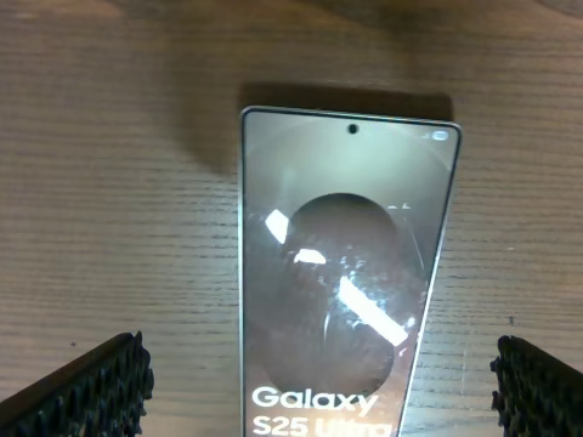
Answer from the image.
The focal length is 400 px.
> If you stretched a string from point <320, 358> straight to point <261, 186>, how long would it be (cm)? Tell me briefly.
Point <320, 358> and point <261, 186> are 8.1 cm apart.
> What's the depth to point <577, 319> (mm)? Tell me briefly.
Measured from the camera, point <577, 319> is 168 mm away.
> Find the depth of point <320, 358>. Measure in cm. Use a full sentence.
From the viewpoint of this photo, point <320, 358> is 16.9 cm away.
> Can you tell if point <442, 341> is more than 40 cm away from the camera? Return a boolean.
False
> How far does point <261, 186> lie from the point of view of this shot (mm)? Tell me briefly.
The camera sees point <261, 186> at a depth of 140 mm.
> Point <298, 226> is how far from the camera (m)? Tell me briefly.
Point <298, 226> lies at roughly 0.145 m from the camera.
